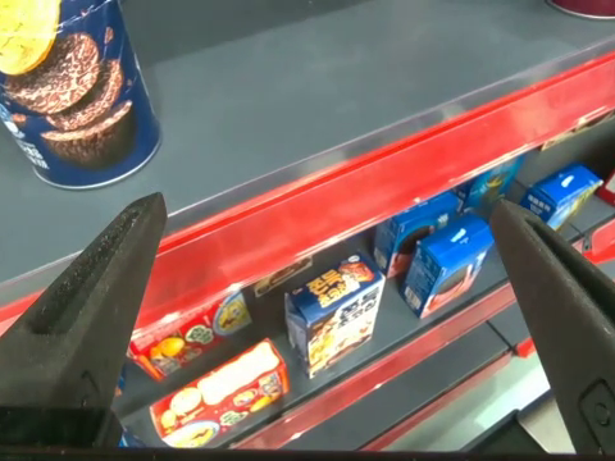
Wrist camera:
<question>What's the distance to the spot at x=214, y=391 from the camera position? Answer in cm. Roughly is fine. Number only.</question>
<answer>46</answer>
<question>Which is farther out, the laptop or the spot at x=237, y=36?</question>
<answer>No laptop in view</answer>
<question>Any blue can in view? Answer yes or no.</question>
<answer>Yes</answer>
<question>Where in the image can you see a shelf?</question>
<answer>x=308, y=77</answer>
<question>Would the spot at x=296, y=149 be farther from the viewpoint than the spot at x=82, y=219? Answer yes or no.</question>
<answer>Yes</answer>
